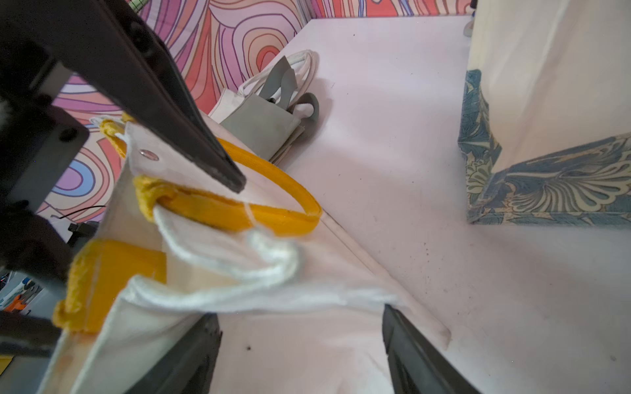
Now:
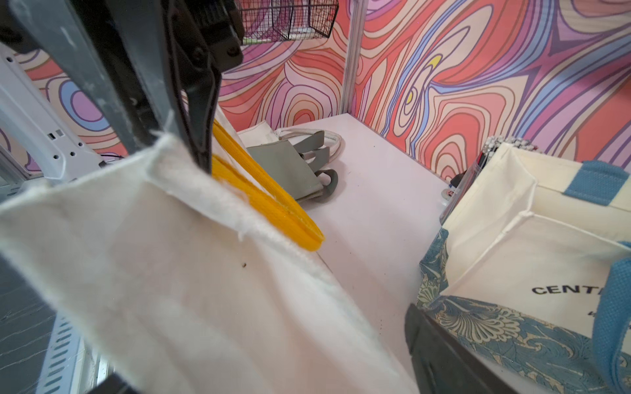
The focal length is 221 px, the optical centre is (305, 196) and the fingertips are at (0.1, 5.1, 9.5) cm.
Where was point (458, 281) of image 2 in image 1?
[516, 135]
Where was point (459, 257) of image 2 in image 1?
[505, 94]
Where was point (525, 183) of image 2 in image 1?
out of view
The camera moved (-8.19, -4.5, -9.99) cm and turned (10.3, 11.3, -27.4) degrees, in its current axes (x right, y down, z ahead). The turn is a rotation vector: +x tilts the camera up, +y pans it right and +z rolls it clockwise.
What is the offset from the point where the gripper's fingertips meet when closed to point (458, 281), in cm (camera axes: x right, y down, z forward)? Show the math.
In image 1: (516, 135)
Lens distortion: small, but non-square pixels can throw off triangulation
Depth by eye ≈ 25.7 cm
Right of the camera ≈ 17.9 cm
Down from the camera ≈ 9.2 cm
Offset = (right, down, depth) - fingertips = (17.9, 9.2, 25.7) - (0.1, 5.1, 9.5) = (17.8, 4.1, 16.2) cm
Between the fingers? no
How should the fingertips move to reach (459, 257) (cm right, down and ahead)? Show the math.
In image 1: (505, 94)
Lens distortion: small, but non-square pixels can throw off triangulation
Depth by eye ≈ 27.7 cm
Right of the camera ≈ 19.4 cm
Down from the camera ≈ 7.1 cm
Offset = (right, down, depth) - fingertips = (19.4, 7.1, 27.7) - (0.1, 5.1, 9.5) = (19.3, 2.0, 18.2) cm
Between the fingers? no
